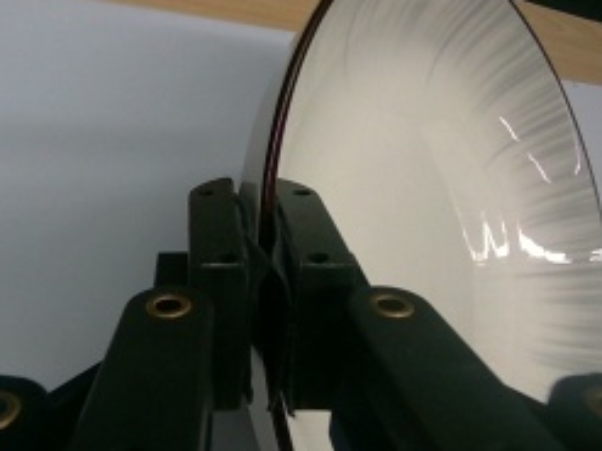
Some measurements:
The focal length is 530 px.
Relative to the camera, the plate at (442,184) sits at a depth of 20.7 cm.
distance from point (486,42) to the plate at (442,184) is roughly 5.0 cm
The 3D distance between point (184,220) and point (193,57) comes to 6.9 cm.
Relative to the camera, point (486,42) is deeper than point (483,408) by 13.6 cm.
